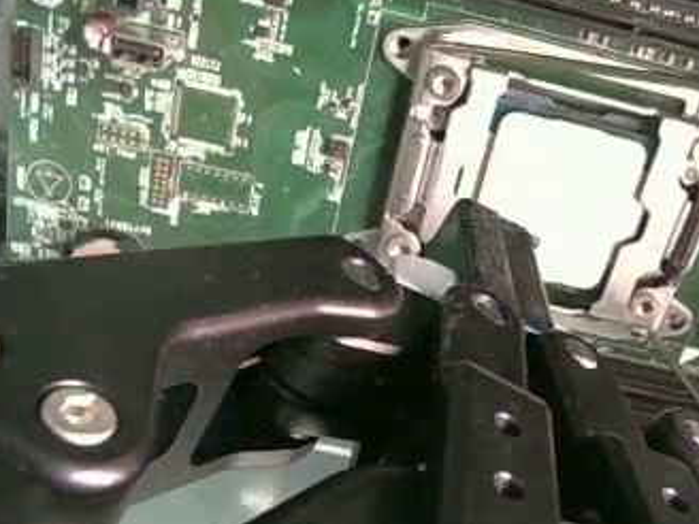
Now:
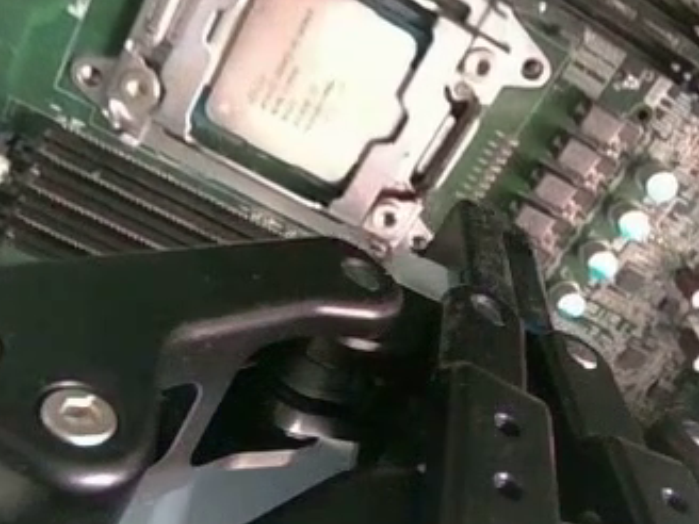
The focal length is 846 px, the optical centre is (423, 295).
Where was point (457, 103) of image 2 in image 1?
[690, 187]
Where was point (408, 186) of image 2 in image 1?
[658, 273]
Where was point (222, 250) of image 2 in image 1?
on the gripper
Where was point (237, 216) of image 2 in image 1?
hidden
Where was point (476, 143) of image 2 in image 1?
out of view
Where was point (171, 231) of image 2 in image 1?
hidden
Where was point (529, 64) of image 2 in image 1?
out of view
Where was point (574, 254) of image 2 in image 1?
out of view
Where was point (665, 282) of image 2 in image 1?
out of view
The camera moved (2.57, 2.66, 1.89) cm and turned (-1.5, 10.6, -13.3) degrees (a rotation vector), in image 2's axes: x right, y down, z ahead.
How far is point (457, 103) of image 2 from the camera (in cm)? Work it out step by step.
Same point in image 1: (690, 187)
Lens distortion: small
Corrected for the turn = (690, 187) rotated by (1.5, -10.6, 13.3) degrees = (547, 214)
Parallax in y = 214 - 103 = 111 px
Pixels from centre = 214 - 295 = -81 px
Depth = (focal length * move down - pixels from centre * move ahead) / parallax = (846 * 2.66 - (-81) * 1.89) / 111 = (2250.36 - (-153.09)) / 111 = 2403.45 / 111 = 21.7 cm
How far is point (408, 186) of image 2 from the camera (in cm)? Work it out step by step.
Same point in image 1: (658, 273)
Lens distortion: small
Corrected for the turn = (658, 273) rotated by (1.5, -10.6, 13.3) degrees = (499, 287)
Parallax in y = 287 - 186 = 101 px
Pixels from centre = 287 - 295 = -8 px
Depth = (focal length * move down - pixels from centre * move ahead) / parallax = (846 * 2.66 - (-8) * 1.89) / 101 = (2250.36 - (-15.12)) / 101 = 2265.48 / 101 = 22.4 cm
